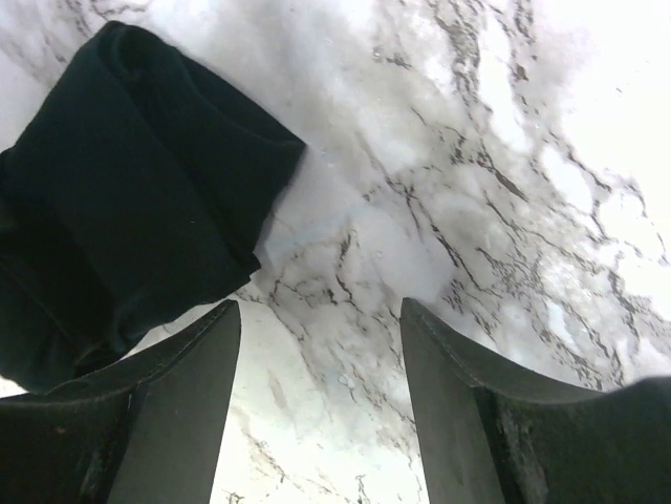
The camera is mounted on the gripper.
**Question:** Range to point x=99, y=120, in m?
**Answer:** 0.144 metres

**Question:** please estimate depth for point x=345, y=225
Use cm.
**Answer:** 14.9 centimetres

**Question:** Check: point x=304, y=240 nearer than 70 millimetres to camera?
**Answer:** no

